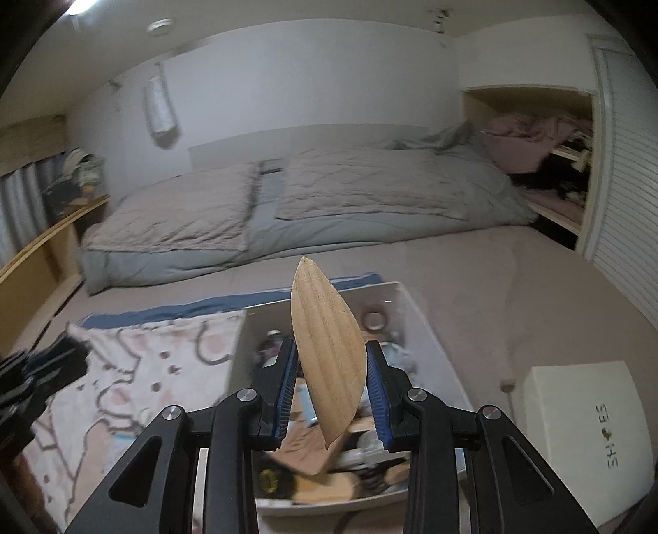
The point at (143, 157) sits 823 mm from the camera.
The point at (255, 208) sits 798 mm from the camera.
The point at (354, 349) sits 116 mm from the camera.
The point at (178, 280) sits 699 mm from the camera.
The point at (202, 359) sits 409 mm from the camera.
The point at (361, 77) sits 760 mm from the camera.
